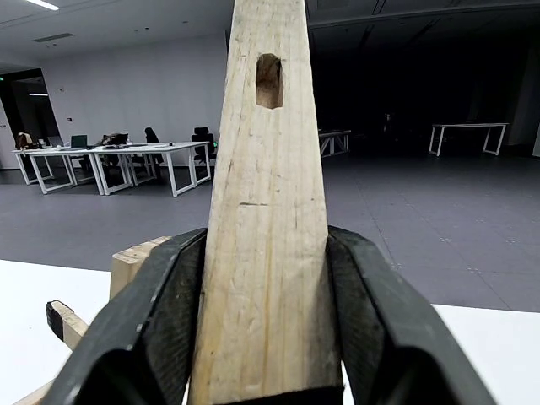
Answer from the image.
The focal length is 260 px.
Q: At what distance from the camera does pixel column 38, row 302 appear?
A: 474 millimeters, roughly.
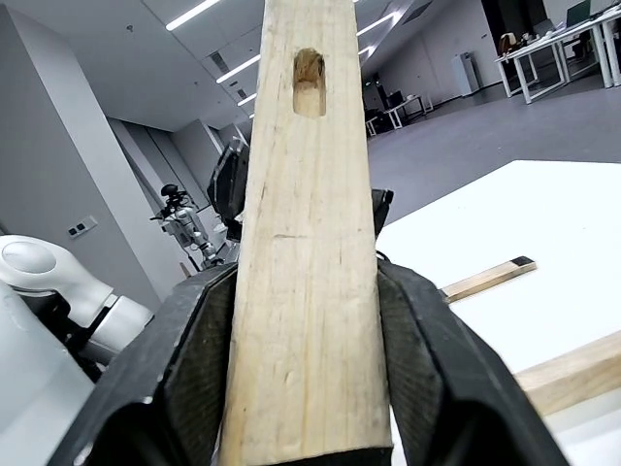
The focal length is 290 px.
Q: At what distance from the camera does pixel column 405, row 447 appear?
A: 65 millimeters, roughly.
